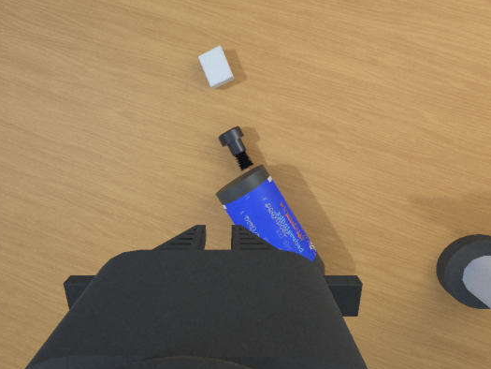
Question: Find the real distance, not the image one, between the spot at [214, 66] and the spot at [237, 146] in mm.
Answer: 99

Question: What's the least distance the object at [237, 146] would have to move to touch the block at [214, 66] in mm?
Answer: 56

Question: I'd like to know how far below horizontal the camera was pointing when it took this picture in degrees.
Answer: 78

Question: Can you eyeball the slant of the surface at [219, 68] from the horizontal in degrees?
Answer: 0

